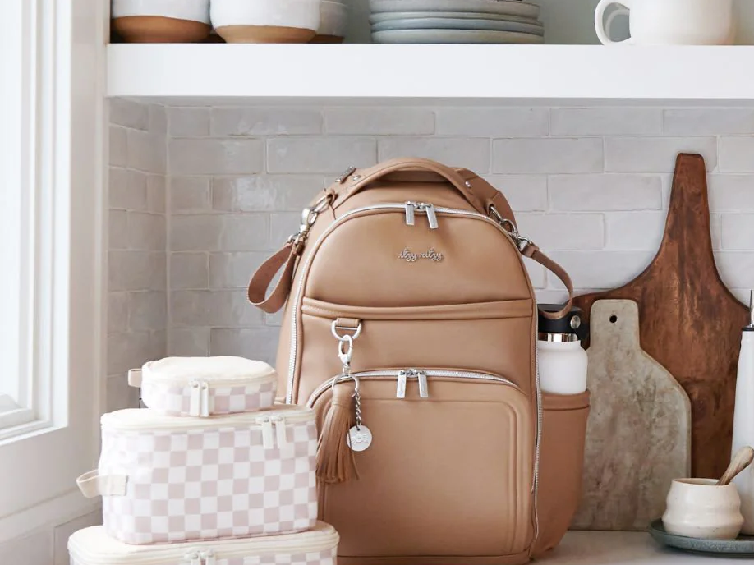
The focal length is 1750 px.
Let me check the distance from the stacked plate near (453, 20) to point (411, 444). Give it in meters. ~0.49 metres
Let me check the distance from the round ceramic plate near (745, 543) to the tan leather backpack near (423, 371). Give it in meters. ~0.41 metres
Let me check the distance from point (411, 453) to point (483, 480). Give it in meters. ~0.08 metres
